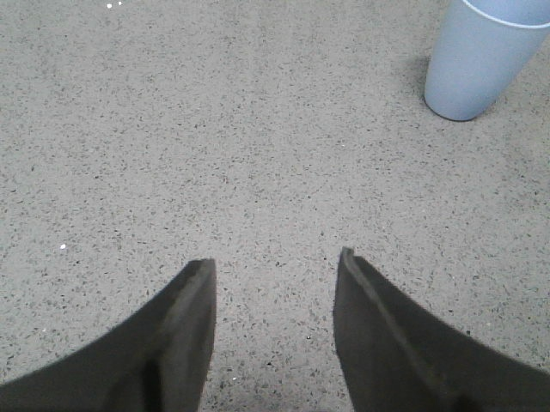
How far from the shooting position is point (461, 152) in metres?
0.362

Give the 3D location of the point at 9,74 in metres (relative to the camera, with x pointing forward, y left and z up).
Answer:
(0.379, 0.237, 0.101)

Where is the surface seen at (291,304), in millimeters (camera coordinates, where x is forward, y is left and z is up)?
(272, -10, -76)

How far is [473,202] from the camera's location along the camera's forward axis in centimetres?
33.1

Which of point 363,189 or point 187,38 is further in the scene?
point 187,38

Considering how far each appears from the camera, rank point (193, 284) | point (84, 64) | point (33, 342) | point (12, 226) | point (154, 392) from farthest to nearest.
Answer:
point (84, 64)
point (12, 226)
point (33, 342)
point (193, 284)
point (154, 392)

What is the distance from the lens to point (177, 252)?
0.287 metres

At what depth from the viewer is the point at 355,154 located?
353 millimetres

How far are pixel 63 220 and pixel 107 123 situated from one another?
0.096 m

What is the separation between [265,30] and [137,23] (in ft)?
0.434

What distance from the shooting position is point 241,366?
0.813 ft

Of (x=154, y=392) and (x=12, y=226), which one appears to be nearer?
(x=154, y=392)

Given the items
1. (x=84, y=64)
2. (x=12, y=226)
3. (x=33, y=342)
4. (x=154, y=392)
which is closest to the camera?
(x=154, y=392)

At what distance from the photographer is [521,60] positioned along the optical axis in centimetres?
32.0

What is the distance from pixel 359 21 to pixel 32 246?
387mm

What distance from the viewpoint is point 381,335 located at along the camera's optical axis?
0.279ft

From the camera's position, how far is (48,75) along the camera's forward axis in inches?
15.05

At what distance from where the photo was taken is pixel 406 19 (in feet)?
1.574

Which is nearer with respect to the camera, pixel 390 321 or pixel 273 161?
pixel 390 321

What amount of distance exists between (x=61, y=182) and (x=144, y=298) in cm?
11.6

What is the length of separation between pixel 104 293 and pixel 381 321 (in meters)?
0.226

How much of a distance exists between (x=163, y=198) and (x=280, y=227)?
8.9cm

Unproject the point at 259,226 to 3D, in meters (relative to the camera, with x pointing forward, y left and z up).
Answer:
(0.305, 0.011, -0.028)
